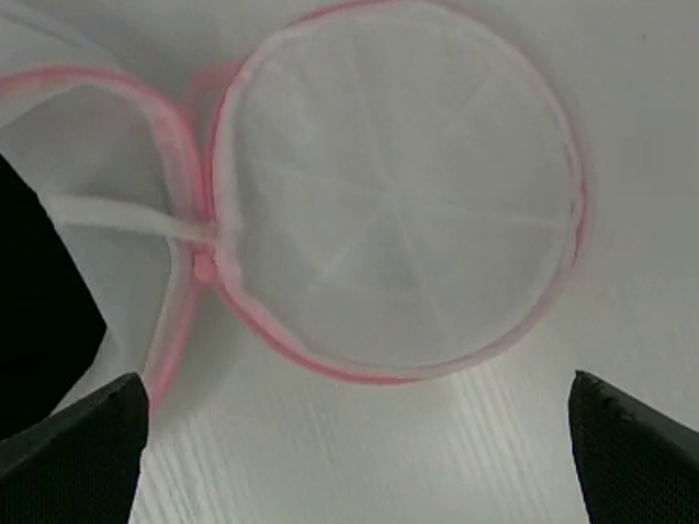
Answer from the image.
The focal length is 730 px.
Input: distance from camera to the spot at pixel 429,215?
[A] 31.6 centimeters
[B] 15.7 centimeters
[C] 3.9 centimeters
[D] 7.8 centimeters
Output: A
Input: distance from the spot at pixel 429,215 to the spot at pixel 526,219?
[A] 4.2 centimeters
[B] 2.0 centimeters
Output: A
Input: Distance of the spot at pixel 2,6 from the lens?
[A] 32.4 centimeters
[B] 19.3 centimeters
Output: A
